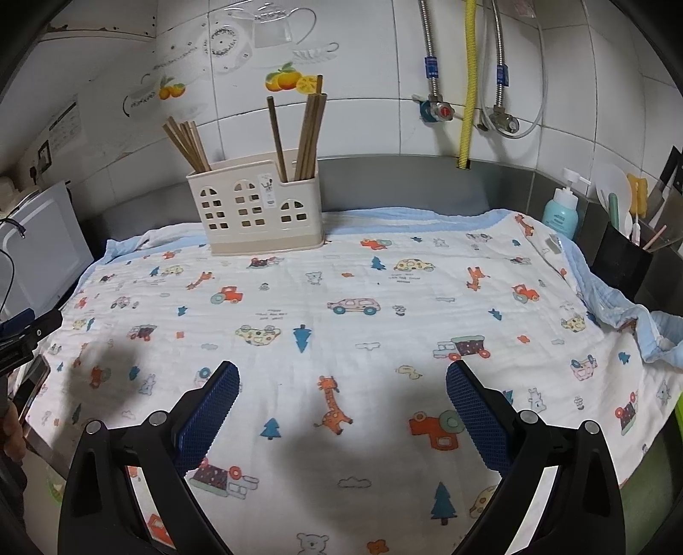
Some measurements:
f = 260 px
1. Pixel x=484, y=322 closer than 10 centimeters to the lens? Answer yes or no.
no
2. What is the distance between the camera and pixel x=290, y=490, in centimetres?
Pixel x=290, y=490 sits about 14.2 centimeters away.
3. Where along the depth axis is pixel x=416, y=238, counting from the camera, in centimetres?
It's about 39.9 centimeters away.
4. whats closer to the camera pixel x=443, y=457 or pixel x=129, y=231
Pixel x=443, y=457, it seems.
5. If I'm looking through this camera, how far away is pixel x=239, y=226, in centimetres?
It's about 36.6 centimeters away.
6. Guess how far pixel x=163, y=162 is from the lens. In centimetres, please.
40.8 centimeters from the camera.
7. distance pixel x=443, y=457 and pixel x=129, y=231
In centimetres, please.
It comes to 71.2 centimeters.
